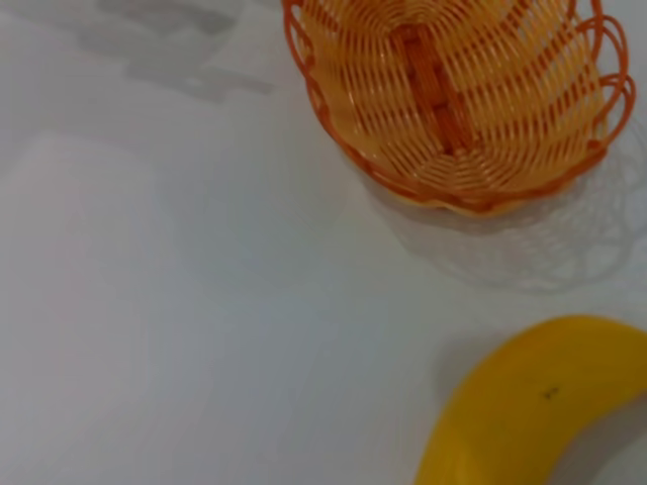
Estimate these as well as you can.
[INFO] distant one of the point at (87, 392), the point at (229, 207): the point at (229, 207)
[INFO] the point at (229, 207) ↔ the point at (159, 83) distance: 86 mm
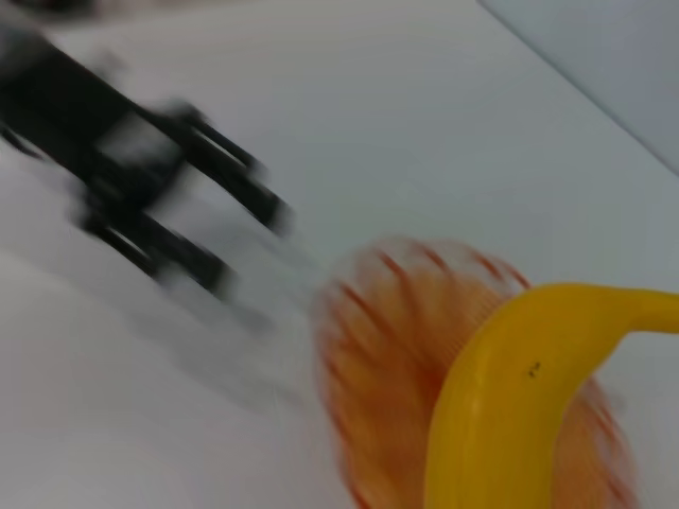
[INFO] distant one of the point at (210, 46), the point at (161, 315): the point at (210, 46)
[INFO] the point at (622, 389) ↔ the point at (211, 338) distance: 230 mm
